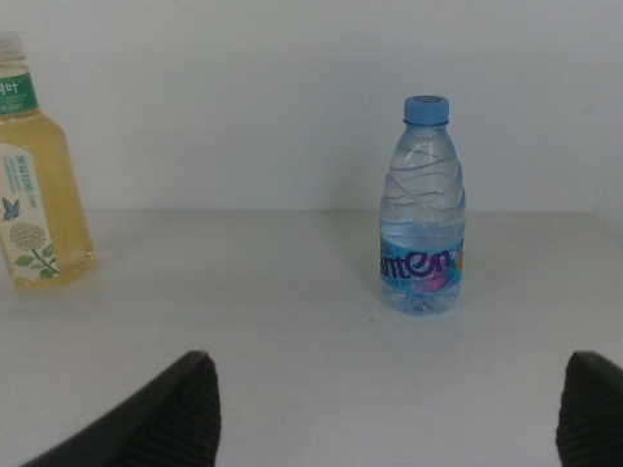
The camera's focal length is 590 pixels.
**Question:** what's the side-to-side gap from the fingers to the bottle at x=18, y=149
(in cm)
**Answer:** 27.2 left

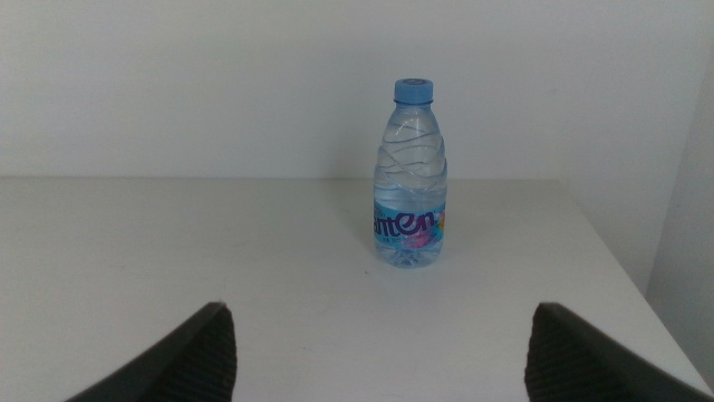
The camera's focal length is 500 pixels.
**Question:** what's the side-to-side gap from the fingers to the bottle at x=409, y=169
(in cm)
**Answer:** 3.7 right

